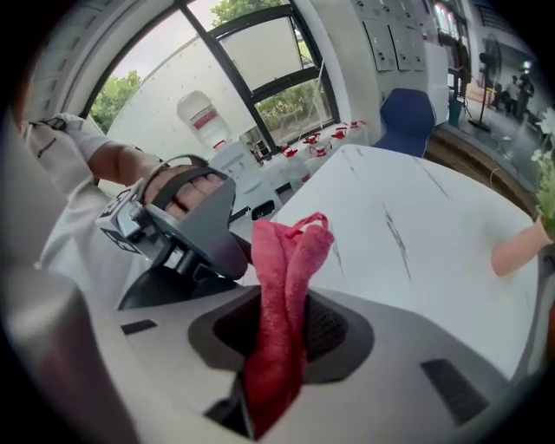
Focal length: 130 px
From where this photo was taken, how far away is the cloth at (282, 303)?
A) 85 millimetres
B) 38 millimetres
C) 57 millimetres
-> A
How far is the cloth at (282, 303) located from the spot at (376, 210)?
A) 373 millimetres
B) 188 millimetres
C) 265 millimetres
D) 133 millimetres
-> C
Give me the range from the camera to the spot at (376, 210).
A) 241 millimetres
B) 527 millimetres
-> A
